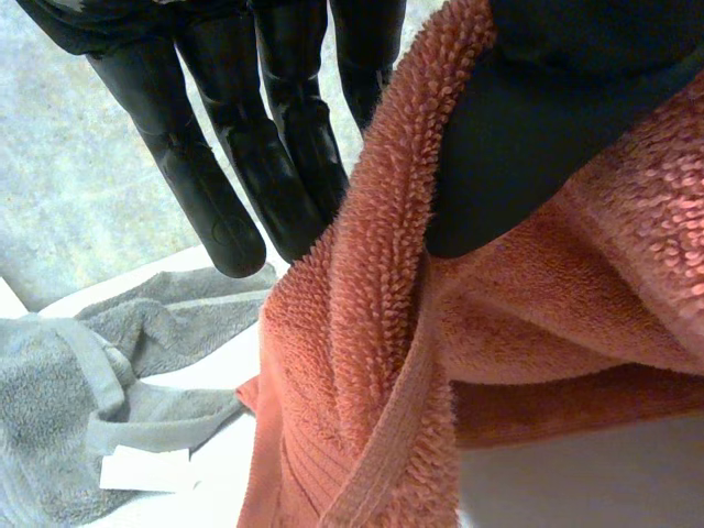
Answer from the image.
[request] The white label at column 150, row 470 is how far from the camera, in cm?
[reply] 23.2 cm.
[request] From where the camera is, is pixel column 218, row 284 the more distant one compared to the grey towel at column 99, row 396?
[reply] yes
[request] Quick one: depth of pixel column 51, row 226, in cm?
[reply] That's 60.7 cm.
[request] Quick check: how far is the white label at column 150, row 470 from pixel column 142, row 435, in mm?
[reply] Roughly 22 mm in a straight line.
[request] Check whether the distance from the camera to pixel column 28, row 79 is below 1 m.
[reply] yes
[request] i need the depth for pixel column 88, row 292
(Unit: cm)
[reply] 63.2 cm from the camera.
